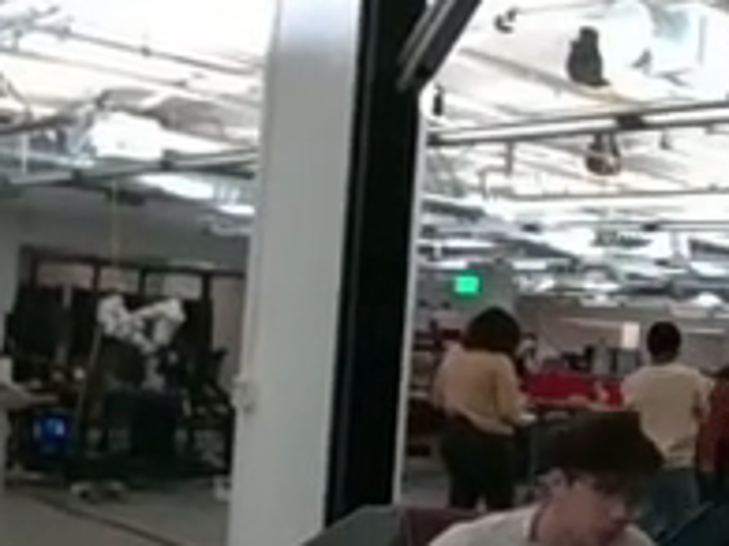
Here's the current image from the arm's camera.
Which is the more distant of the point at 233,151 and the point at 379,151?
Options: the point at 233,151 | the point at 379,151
the point at 233,151
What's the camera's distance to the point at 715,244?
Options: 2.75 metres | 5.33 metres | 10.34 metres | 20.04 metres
5.33 metres
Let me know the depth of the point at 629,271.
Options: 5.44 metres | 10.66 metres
5.44 metres
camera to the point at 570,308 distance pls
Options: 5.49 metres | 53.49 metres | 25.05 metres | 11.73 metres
5.49 metres
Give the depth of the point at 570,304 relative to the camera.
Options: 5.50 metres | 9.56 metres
5.50 metres
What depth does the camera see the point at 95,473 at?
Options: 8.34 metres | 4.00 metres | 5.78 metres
5.78 metres
